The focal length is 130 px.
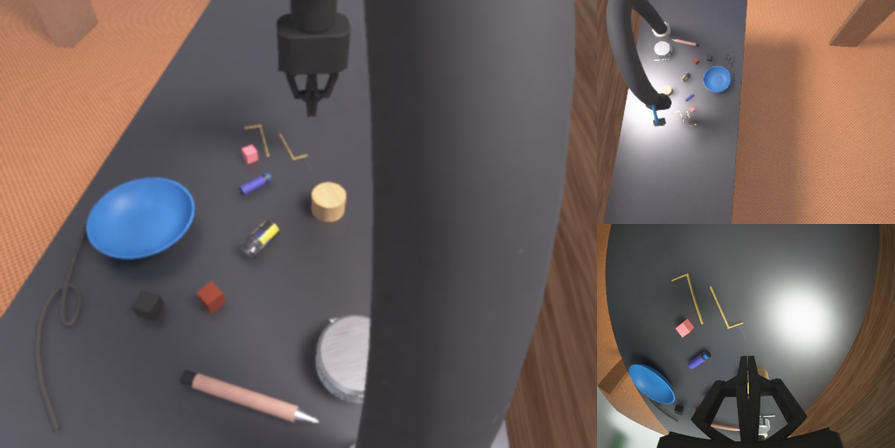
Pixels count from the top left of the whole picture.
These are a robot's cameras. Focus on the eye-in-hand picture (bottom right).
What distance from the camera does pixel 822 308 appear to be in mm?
179

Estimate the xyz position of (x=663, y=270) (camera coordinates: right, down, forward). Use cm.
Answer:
(-12.5, -10.1, 14.5)

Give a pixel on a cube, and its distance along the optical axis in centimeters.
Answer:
(685, 327), 17.2 centimeters

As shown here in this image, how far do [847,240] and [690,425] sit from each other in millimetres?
692

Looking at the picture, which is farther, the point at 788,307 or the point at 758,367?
the point at 758,367

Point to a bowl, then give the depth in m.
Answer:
(651, 383), 0.256 m

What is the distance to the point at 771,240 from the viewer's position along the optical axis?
13.4 cm

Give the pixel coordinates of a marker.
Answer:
[724,427]

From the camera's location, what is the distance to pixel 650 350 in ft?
0.695

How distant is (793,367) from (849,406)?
1.304 feet

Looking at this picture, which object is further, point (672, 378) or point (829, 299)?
point (672, 378)

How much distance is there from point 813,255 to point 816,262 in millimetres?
12

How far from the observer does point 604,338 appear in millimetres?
1006

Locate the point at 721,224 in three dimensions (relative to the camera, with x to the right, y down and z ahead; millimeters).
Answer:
(-32, -150, 122)

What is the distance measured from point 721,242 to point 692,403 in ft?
1.214

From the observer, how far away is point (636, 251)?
12.2 centimetres

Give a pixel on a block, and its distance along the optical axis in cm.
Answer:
(678, 410), 28.9 cm

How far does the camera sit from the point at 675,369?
0.235 meters

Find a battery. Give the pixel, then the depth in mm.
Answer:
(699, 359), 204 mm

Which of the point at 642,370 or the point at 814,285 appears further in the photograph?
the point at 642,370

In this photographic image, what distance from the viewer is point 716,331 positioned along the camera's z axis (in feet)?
0.642

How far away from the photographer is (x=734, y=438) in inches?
17.48

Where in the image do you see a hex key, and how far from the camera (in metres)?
[721, 311], 0.178 metres
